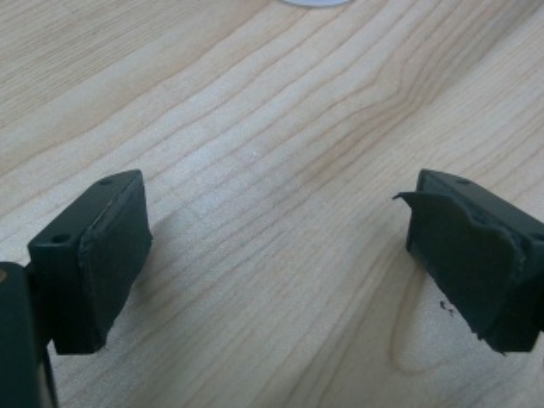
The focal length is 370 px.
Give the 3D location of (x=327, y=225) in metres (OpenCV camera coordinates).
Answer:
(0.016, 0.006, 0.109)

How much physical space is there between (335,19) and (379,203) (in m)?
0.08

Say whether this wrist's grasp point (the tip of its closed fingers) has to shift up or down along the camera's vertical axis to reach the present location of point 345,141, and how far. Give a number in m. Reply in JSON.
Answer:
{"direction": "up", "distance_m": 0.022}

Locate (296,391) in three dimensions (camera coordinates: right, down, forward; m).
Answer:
(0.006, 0.046, 0.091)

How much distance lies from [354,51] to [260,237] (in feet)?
0.26

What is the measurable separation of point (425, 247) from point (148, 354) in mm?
74

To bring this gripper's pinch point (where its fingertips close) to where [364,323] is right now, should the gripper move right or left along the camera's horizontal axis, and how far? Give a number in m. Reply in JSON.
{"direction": "right", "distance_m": 0.020}

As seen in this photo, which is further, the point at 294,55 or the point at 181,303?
the point at 294,55

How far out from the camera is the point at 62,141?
11.6 centimetres

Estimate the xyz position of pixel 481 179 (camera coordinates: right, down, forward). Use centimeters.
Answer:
(6.6, -0.8, 11.8)

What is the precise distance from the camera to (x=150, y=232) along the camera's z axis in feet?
0.35

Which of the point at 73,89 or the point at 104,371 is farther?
the point at 73,89

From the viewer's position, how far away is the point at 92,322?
0.218 feet

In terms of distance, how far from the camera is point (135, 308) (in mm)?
97

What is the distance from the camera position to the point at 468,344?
0.321 feet

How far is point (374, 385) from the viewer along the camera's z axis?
9.2cm

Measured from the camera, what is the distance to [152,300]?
0.320 feet

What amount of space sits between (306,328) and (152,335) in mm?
40

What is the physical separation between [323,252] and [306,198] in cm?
1.7

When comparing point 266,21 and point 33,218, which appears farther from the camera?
point 266,21

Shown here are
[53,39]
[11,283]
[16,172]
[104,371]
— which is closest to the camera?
[11,283]

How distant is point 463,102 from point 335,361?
3.83 inches

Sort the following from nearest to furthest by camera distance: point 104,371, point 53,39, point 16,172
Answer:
point 104,371
point 16,172
point 53,39

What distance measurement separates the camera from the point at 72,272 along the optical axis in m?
0.06

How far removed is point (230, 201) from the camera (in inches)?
4.36

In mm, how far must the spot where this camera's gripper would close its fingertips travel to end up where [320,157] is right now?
21

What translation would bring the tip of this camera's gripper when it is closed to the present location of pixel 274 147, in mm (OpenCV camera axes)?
(-3, -20, 7)
